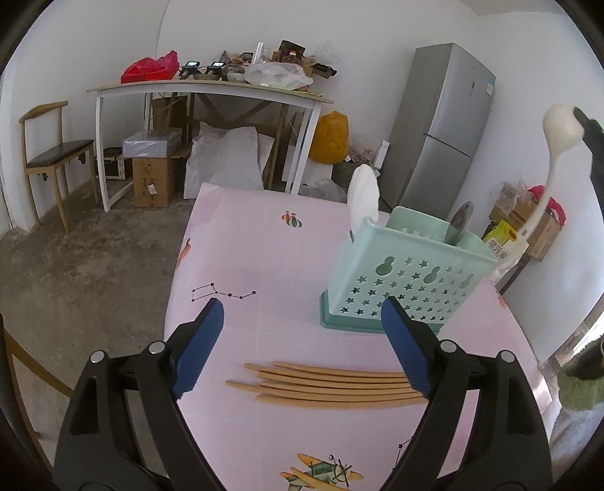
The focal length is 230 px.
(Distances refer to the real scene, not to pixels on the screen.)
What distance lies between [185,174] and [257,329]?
4.105ft

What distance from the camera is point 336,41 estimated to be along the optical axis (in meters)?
1.465

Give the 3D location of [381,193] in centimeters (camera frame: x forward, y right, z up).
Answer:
(208.5, 74.2, 43.9)

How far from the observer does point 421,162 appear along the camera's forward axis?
1596 mm

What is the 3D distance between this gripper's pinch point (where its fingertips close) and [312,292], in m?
0.170

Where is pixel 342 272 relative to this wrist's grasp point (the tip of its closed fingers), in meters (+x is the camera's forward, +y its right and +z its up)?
(0.104, 0.040, 0.001)

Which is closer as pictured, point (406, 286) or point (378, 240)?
point (378, 240)

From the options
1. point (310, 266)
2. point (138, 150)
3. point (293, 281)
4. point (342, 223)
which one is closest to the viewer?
point (293, 281)

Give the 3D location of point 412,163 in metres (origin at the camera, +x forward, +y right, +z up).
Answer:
(1.650, 0.880, 0.619)

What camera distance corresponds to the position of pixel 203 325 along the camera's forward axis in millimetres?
86

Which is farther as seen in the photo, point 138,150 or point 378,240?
point 138,150

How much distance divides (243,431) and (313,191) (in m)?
1.305

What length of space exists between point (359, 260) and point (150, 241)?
3.451ft

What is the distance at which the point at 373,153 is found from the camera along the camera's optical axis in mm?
2026

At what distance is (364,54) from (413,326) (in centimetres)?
230.0

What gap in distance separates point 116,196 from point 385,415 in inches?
62.12

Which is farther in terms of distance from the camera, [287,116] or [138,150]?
[287,116]

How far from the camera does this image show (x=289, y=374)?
0.196 m

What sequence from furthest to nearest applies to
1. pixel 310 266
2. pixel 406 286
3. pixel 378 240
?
pixel 310 266, pixel 406 286, pixel 378 240

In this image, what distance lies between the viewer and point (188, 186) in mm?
1240

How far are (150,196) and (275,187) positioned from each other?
2.865ft

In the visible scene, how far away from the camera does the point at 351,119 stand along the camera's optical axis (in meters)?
1.896

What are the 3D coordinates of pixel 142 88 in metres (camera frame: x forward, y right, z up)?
(0.651, -0.693, 0.654)

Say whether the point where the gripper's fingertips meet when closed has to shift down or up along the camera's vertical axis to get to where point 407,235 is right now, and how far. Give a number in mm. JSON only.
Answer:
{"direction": "up", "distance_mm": 38}

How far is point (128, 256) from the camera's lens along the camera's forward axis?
807 mm

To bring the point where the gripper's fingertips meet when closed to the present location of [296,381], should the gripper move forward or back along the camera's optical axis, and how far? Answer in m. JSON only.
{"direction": "forward", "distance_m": 0.060}

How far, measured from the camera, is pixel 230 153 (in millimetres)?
1312
